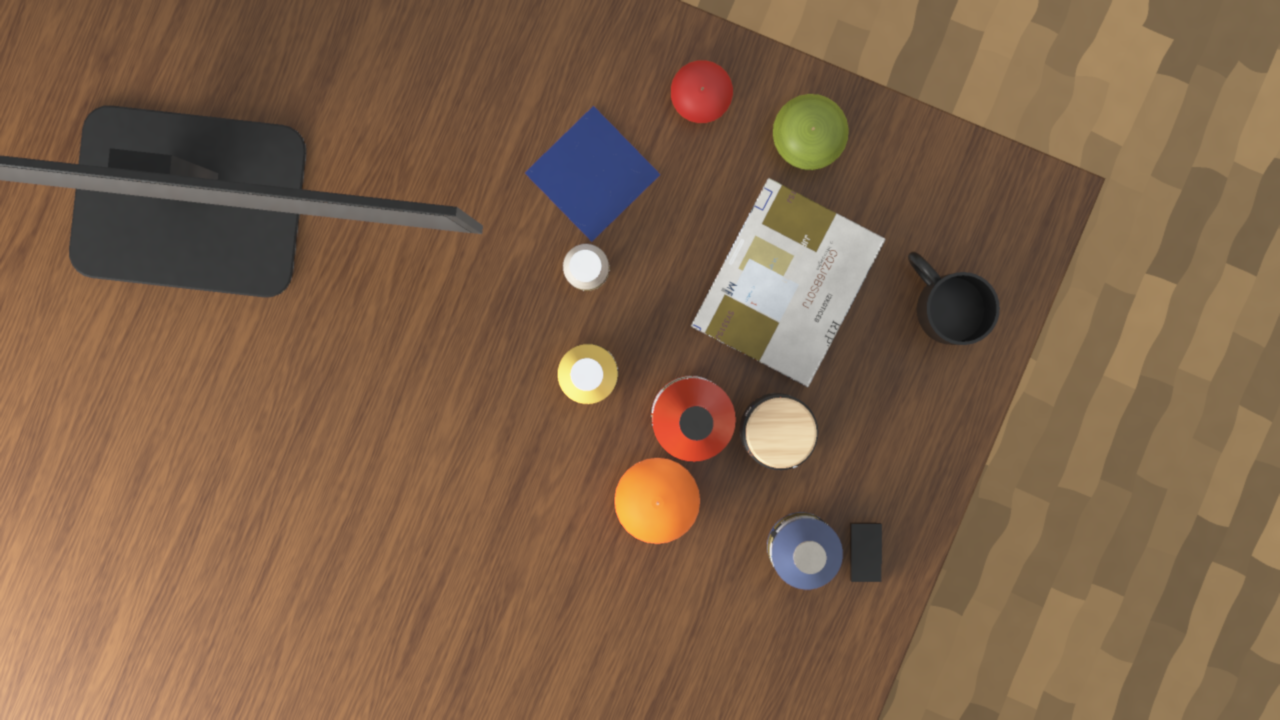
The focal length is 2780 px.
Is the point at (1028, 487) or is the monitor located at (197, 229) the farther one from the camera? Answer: That would be the point at (1028, 487).
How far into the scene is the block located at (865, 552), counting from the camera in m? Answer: I'd estimate 2.72 m.
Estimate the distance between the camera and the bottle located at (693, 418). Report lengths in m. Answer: 2.43 m from the camera.
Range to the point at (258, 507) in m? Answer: Its depth is about 2.73 m.
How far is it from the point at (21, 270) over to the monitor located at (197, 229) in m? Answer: I'd say 0.18 m.
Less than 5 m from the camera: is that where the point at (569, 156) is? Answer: Yes
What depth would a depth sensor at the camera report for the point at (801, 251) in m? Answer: That's 2.71 m.
